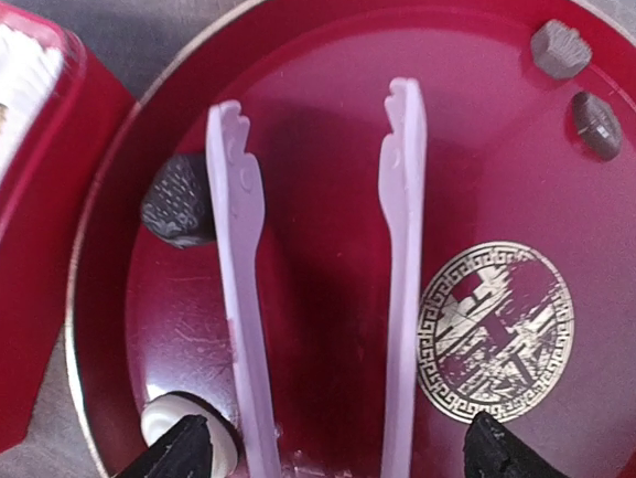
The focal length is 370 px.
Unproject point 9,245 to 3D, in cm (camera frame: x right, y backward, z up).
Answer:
(-9.2, -8.5, -0.2)

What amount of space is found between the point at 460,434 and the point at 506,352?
35mm

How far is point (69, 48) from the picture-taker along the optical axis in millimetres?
80

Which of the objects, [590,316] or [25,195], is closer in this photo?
[25,195]

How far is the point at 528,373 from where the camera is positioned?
0.399 feet

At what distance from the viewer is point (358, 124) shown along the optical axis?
0.132m

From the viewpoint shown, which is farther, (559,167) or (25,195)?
(559,167)

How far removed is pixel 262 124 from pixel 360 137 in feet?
0.119

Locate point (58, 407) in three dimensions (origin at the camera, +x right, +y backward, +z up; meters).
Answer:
(-0.114, -0.125, -0.074)

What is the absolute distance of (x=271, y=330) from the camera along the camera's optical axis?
0.125 metres

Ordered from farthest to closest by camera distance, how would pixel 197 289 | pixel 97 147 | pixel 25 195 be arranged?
1. pixel 197 289
2. pixel 97 147
3. pixel 25 195

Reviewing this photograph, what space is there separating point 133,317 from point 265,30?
11.7cm

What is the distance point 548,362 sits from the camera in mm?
122

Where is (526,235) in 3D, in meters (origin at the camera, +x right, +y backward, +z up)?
(0.079, -0.127, 0.001)

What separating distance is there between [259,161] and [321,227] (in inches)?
1.29

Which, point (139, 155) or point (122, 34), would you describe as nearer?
point (139, 155)

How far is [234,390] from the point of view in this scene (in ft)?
0.404

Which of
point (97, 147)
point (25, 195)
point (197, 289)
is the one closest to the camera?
point (25, 195)

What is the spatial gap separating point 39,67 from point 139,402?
5.62 inches

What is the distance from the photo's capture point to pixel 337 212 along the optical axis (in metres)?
0.129

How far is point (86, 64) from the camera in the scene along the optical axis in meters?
0.086

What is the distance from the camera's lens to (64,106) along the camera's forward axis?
0.084 m
